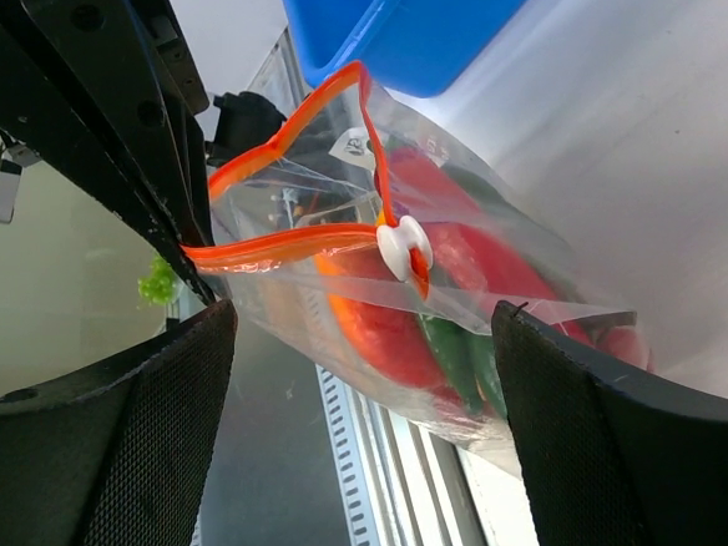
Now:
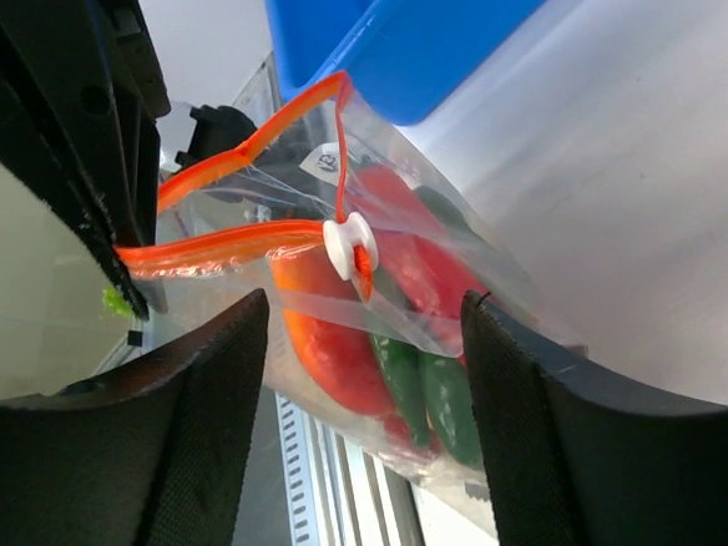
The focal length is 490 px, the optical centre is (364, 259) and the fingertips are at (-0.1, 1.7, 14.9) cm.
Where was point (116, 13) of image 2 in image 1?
[153, 21]
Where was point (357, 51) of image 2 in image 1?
[371, 37]
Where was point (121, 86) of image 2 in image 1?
[167, 94]
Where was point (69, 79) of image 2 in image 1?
[125, 98]
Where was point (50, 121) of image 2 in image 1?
[111, 138]
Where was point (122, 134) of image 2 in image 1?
[176, 141]
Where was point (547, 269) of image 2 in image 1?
[586, 231]
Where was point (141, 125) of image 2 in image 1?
[186, 126]
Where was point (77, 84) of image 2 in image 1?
[133, 101]
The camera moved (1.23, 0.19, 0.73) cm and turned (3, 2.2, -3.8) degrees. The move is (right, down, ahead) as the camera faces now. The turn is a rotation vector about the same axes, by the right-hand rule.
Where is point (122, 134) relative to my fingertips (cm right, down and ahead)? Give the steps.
Same point in image 1: (176, 141)
Lens distortion: small
Corrected for the turn = (176, 141) rotated by (-3, -2.2, 3.8) degrees = (164, 153)
Disparity in x = 164 - 122 = 42 px
Pixels from centre = 164 - 364 = -200 px
Depth = (focal length * move right - pixels from centre * move ahead) / disparity = (490 * 1.23 - (-200) * 0.73) / 42 = (602.7 - (-146)) / 42 = 748.7 / 42 = 17.8 cm
Right of the camera = (x - centre x) * depth / focal length = (122 - 364) * 17.8 / 490 = -8.8 cm
Down from the camera = (y - centre y) * depth / focal length = (134 - 259) * 17.8 / 490 = -4.5 cm
From the fingertips = (right, down, depth) - fingertips = (-8.8, -4.5, 17.8) - (-0.1, 1.7, 14.9) = (-8.7, -6.2, 2.9) cm
Is that point where the fingertips would close? no
